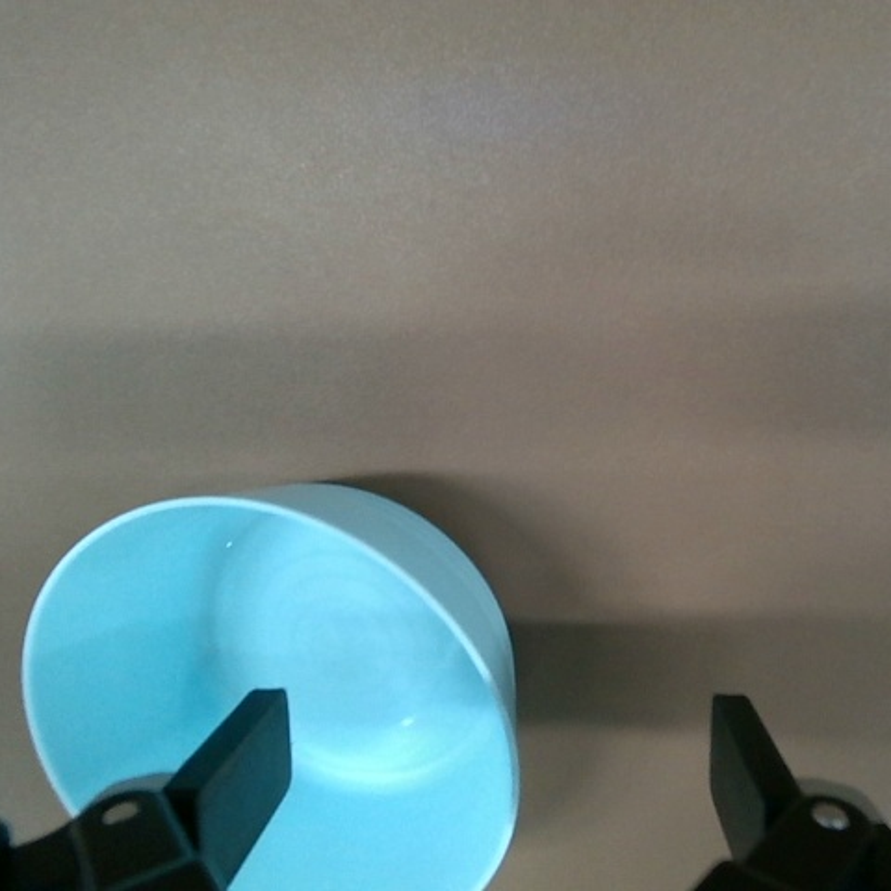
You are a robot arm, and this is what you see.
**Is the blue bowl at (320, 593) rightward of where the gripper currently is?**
No

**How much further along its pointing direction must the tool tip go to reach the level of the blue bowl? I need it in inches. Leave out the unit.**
1.4

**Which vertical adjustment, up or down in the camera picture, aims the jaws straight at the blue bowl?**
up

